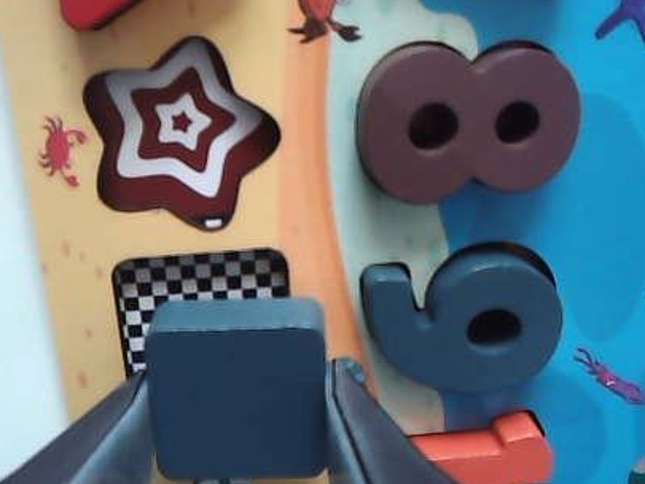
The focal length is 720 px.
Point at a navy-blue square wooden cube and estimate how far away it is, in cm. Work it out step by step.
Pixel: (234, 376)
Endpoints: (149, 390), (324, 386)
Span in the image = √((324 - 149)² + (390 - 386)²) = 175 px
Physical span ≈ 2.8 cm
Distance from the camera = focal length · physical span / span in the image = 720 · 2.8 / 175 = 11.5 cm
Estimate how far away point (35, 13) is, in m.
0.124
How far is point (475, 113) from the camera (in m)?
0.127
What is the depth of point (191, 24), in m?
0.126
